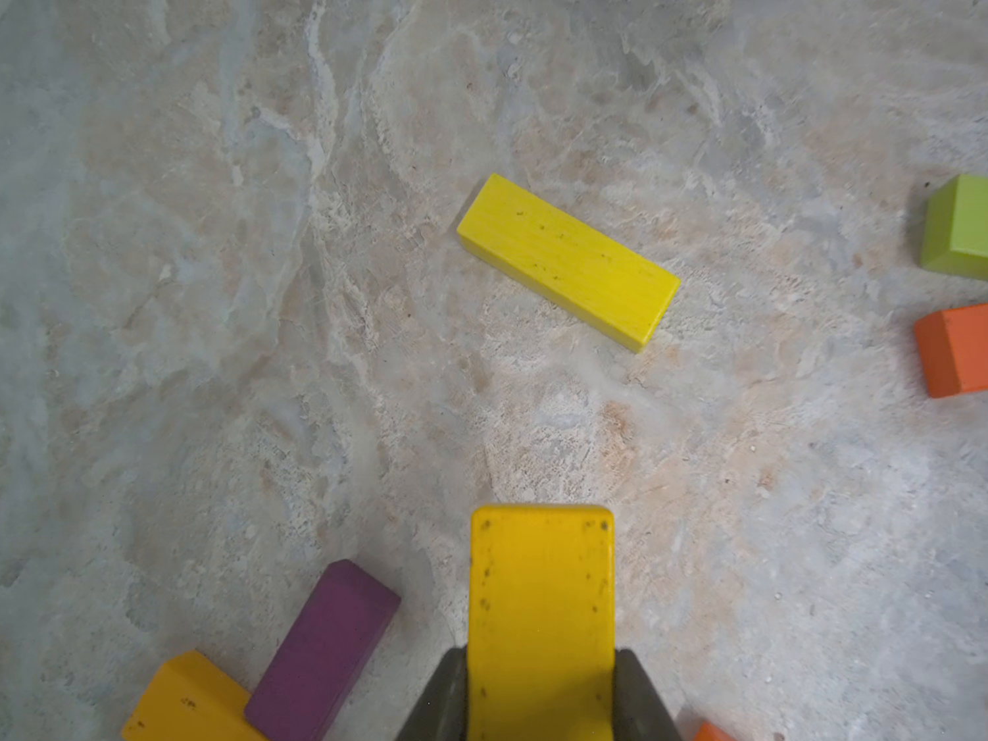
1. Measure longest side of the rectangular yellow block seen at (544, 248). In centimetres, please. Digits only.
8.8
